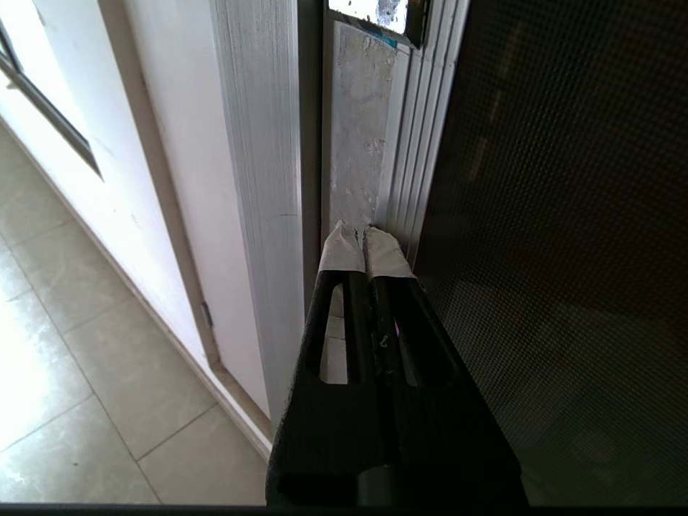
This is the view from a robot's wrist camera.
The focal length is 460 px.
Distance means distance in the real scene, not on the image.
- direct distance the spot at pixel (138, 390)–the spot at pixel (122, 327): 0.27 m
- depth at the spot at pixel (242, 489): 1.31 m
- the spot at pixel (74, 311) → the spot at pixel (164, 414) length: 0.57 m
